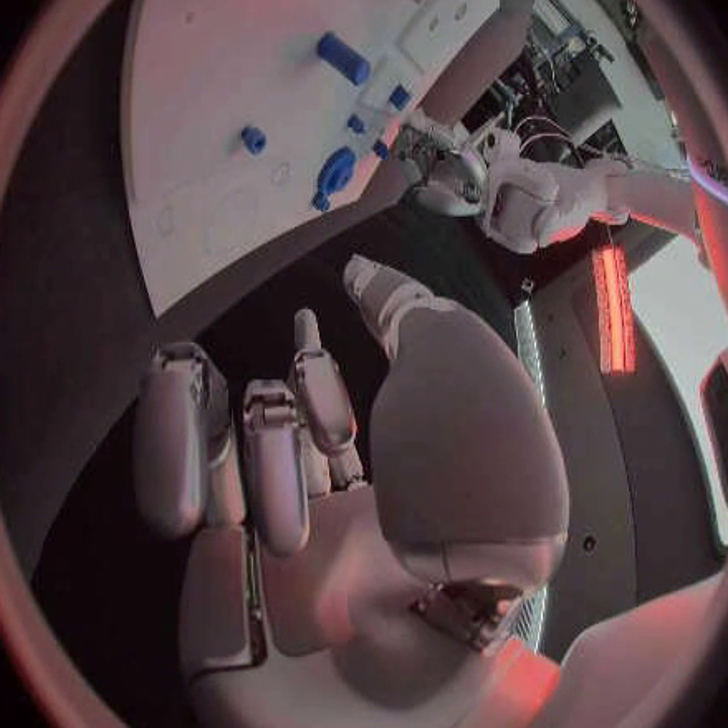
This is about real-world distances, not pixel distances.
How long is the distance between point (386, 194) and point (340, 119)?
0.446m

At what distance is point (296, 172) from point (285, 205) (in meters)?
0.039

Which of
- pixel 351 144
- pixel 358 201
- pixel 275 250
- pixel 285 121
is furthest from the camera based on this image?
pixel 358 201

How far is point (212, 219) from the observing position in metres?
0.145

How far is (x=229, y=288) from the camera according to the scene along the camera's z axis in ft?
0.866

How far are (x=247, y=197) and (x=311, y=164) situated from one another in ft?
0.281

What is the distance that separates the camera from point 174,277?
148 millimetres

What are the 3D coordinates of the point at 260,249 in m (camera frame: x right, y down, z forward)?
(-0.140, -0.124, 0.269)

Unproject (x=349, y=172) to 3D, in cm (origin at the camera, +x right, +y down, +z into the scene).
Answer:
(-1.9, -20.0, 25.3)

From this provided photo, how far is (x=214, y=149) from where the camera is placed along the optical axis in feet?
0.315

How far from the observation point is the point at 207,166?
102 millimetres

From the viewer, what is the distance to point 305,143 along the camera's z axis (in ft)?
0.558

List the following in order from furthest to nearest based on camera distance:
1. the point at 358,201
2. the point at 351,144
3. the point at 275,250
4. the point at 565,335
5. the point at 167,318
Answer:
the point at 565,335 > the point at 358,201 > the point at 275,250 > the point at 351,144 > the point at 167,318

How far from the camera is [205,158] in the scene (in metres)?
0.095

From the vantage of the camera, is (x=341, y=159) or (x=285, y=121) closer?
(x=285, y=121)

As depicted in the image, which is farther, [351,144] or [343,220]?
[343,220]

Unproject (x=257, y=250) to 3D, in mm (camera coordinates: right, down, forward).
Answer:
(-143, -121, 265)

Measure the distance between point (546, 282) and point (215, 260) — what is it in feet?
10.402

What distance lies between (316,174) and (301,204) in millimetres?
39

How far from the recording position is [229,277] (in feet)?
0.812

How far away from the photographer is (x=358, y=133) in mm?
199

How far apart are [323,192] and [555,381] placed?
2335 millimetres

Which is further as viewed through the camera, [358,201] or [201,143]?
[358,201]
